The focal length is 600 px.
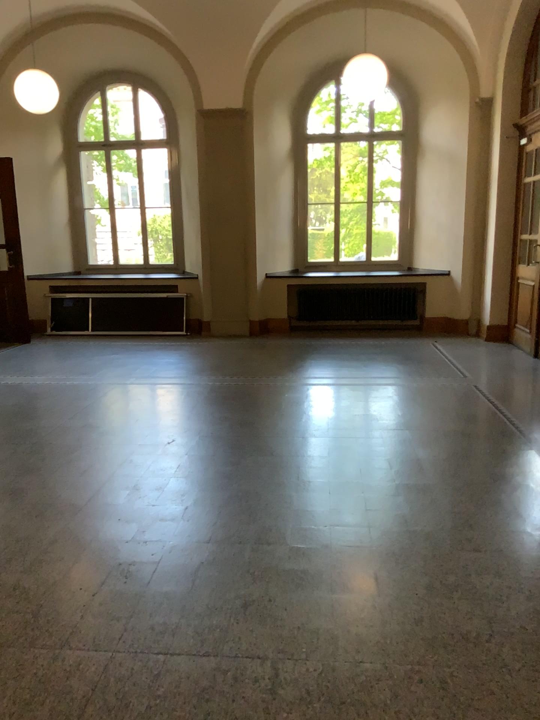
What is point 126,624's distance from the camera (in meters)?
2.33

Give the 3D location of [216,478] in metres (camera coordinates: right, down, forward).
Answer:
(-0.33, 0.79, 3.74)

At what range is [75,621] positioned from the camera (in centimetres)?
235

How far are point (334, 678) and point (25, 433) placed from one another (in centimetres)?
339

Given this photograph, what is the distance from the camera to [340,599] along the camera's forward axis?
2.47 m

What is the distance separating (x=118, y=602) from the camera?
2.47 meters

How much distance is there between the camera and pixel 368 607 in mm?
2410

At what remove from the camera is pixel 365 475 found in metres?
3.73

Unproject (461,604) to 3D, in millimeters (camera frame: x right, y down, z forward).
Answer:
(775, 1017, 2402)

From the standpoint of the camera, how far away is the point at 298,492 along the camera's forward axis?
3514 mm

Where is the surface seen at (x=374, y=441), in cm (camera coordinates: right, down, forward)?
(76, 65, 432)

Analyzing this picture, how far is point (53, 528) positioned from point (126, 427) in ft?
5.50

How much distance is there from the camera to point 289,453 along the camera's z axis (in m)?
4.16

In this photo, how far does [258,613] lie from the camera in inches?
94.1

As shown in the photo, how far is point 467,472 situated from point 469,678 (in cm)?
182

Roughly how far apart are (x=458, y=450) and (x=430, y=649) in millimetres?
2115

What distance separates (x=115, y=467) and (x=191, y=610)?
169cm
